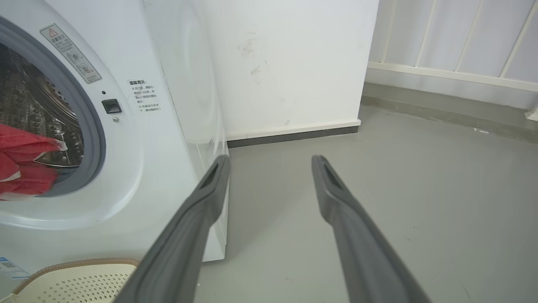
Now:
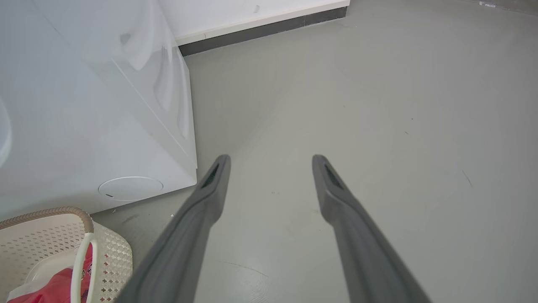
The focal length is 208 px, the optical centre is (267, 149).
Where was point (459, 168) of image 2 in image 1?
[457, 274]
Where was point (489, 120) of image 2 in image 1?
[484, 231]
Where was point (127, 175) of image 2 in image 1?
hidden
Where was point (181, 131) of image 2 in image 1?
[222, 210]
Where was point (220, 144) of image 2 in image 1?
[248, 224]
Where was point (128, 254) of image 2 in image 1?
out of view
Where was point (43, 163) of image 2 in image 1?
[133, 221]
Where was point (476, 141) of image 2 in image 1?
[472, 250]
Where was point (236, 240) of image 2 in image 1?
out of view
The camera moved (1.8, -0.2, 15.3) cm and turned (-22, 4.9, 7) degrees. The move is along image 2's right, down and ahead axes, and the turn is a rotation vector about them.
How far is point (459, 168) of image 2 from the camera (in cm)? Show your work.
Same point in image 1: (457, 274)
Lens distortion: too large to triangulate
Depth ≈ 46.7 cm
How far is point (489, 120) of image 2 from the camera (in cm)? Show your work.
Same point in image 1: (484, 231)
Lens distortion: too large to triangulate
Depth ≈ 52.9 cm
